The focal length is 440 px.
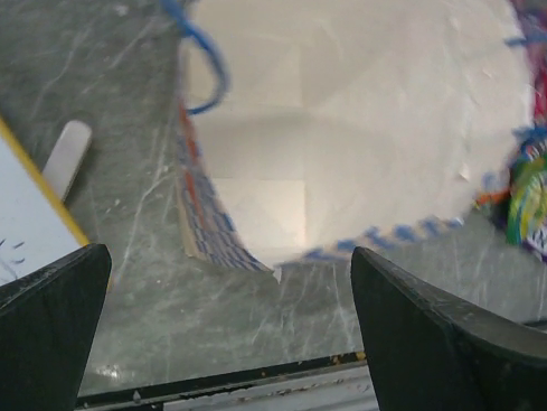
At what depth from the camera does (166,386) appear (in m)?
0.499

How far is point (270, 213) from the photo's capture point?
553 mm

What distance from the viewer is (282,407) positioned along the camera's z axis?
551 mm

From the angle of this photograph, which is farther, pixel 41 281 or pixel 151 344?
pixel 151 344

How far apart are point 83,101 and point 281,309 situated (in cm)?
34.2

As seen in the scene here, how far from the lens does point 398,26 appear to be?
427 millimetres

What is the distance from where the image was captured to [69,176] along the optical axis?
0.430 metres

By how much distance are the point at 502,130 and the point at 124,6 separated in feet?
1.369

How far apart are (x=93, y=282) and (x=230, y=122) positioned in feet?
1.400

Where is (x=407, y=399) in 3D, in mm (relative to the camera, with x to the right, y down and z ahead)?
(29, 42, 98)

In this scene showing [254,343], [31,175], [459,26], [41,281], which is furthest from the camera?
[254,343]

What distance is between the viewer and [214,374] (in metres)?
0.520

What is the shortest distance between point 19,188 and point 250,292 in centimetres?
29.4

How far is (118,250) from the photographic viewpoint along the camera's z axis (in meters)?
0.482

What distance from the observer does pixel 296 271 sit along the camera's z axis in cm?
56.5

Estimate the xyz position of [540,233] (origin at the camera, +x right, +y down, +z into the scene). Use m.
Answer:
(0.412, 0.043, 0.697)

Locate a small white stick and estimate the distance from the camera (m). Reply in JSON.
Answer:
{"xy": [67, 158], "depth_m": 0.430}

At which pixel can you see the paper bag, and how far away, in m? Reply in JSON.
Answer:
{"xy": [360, 99], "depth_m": 0.508}

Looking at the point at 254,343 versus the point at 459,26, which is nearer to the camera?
the point at 459,26
